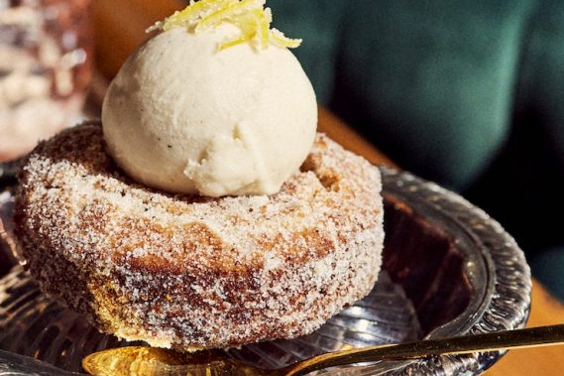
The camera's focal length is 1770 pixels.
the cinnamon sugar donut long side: 91 millimeters.
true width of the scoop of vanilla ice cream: 55 millimeters.
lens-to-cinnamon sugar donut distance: 437 millimeters.
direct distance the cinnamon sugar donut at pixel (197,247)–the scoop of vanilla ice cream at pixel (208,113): 38 millimeters.
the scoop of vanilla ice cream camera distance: 454 millimeters.
